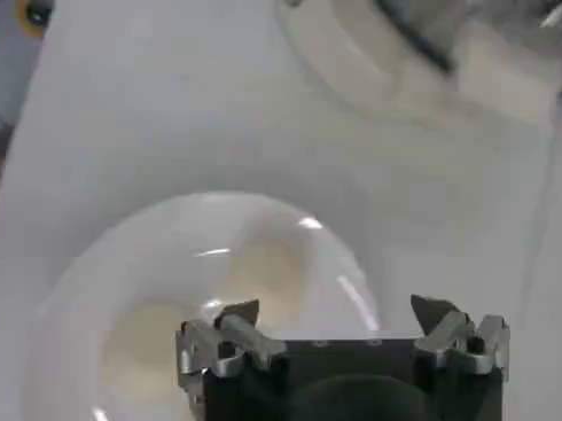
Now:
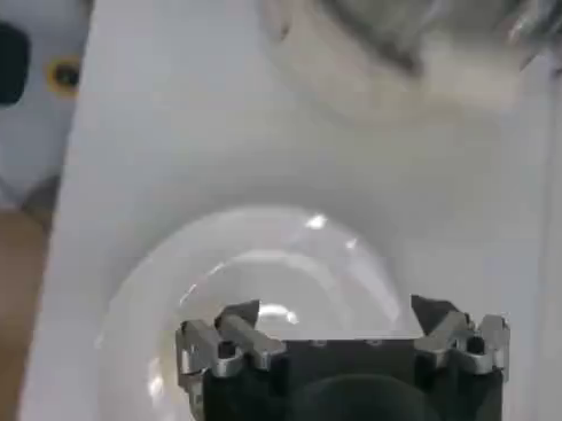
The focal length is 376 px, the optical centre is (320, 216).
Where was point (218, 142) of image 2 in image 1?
[206, 114]
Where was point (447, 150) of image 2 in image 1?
[448, 159]
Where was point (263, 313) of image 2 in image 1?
hidden
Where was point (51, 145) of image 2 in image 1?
[13, 90]
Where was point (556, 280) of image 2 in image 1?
[537, 306]
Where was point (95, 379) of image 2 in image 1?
[28, 367]
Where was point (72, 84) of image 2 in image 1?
[43, 22]
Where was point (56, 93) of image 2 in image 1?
[25, 28]
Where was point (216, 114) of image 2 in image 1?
[207, 81]
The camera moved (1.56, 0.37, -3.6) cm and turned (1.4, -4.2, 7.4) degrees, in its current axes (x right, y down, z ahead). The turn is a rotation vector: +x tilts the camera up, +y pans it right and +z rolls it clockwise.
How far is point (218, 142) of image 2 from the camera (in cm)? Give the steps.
Same point in image 1: (206, 114)
Lens distortion: small
With the camera's turn undone = (206, 114) rotated by (-1.4, 4.2, -7.4) degrees = (225, 139)
Shift in x = 225 - 218 = 7 px, too small to triangulate
Depth by eye ≈ 39.5 cm
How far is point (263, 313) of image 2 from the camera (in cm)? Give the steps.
Same point in image 1: hidden, so can't triangulate
Depth by eye ≈ 39.3 cm
